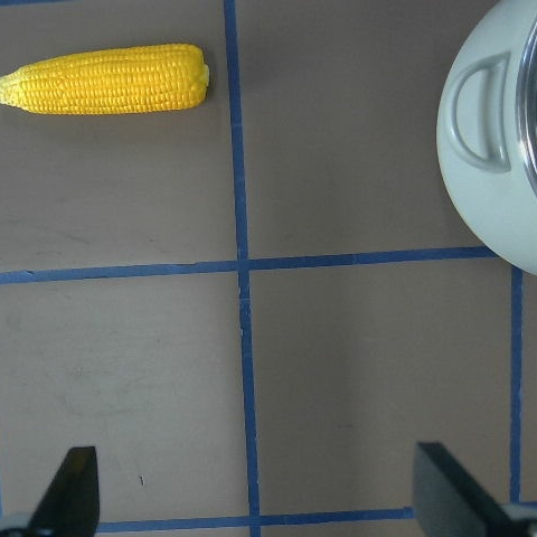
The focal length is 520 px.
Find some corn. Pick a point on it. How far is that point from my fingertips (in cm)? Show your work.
Where the fingertips would meet: at (251, 456), depth ≈ 16.0 cm
Corn: at (102, 81), depth ≈ 40.5 cm
Forward = object depth − fingertip depth = 40.5 − 16.0 = 24.5 cm
Right of the fingertips ≈ -9.8 cm
Down from the fingertips ≈ -20.4 cm
Straight-line distance = √(forward² + right² + down²) = √(24.5² + (-9.8)² + (-20.4)²) = 33.4 cm
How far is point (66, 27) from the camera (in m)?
0.445
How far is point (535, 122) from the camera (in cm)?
31.0
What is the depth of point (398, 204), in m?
0.453
